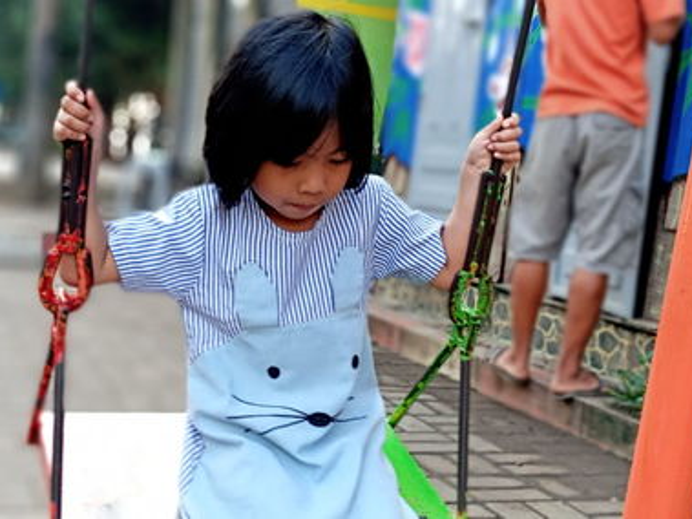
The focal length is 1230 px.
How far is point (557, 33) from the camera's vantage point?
2.26 metres

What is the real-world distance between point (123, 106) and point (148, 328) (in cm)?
1612

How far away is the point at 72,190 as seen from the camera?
4.60 ft

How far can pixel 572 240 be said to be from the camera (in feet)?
9.63

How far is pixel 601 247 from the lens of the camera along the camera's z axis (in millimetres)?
2427

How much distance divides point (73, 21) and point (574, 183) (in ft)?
55.1

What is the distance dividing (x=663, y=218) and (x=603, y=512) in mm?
519

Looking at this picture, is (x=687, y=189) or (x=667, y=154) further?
(x=667, y=154)

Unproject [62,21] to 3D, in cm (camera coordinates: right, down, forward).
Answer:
(-419, -353, 1810)

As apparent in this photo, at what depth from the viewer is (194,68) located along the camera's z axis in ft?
47.0

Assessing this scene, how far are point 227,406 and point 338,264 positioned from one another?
229 mm

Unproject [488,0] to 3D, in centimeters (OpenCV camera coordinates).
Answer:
(33, -60, 284)

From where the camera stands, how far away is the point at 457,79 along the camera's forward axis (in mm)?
2842

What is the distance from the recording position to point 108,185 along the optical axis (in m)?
17.5

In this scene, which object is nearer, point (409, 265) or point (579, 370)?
point (409, 265)

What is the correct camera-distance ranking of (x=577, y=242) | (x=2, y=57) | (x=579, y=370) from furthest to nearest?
(x=2, y=57) > (x=577, y=242) > (x=579, y=370)

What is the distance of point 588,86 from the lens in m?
2.36

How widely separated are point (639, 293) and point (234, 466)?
950 millimetres

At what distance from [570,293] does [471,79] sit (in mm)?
652

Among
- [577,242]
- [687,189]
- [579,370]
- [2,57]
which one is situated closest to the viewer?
[687,189]

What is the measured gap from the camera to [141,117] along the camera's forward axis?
79.4 feet

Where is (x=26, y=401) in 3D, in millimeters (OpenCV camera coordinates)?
(-1371, 607, 5239)
